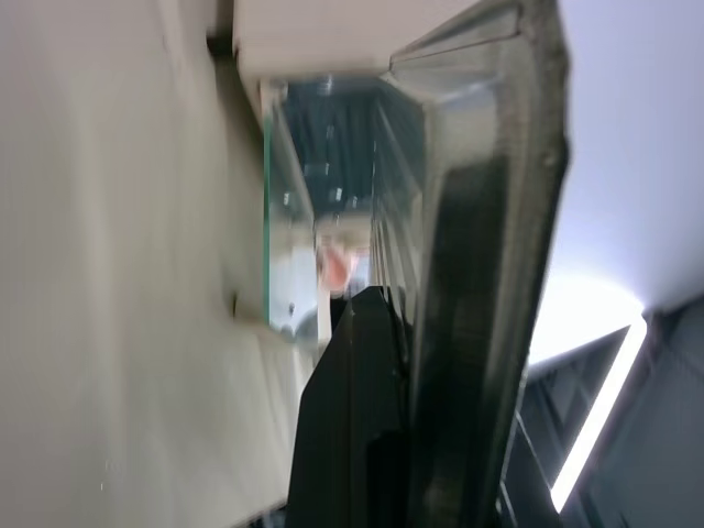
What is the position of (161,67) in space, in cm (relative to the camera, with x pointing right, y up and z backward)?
(-6.8, 7.0, -15.2)

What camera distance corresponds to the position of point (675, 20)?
0.773 meters

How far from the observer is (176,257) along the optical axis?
0.157 metres

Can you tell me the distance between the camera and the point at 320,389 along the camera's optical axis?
64 mm

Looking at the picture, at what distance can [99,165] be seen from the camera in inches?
4.50

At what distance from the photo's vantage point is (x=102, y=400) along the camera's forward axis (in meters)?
0.112

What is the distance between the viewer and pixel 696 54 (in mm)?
803

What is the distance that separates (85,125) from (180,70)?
7.2 centimetres

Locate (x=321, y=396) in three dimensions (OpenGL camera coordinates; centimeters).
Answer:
(-0.4, -1.9, -6.3)

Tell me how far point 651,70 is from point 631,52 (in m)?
0.062

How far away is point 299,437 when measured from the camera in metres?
0.061

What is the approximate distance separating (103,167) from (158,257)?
3.7 centimetres

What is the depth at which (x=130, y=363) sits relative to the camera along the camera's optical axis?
126mm

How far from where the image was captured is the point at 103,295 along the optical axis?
4.52 inches

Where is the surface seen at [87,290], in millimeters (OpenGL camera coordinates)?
(-67, -6, -109)

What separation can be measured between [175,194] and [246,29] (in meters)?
0.130
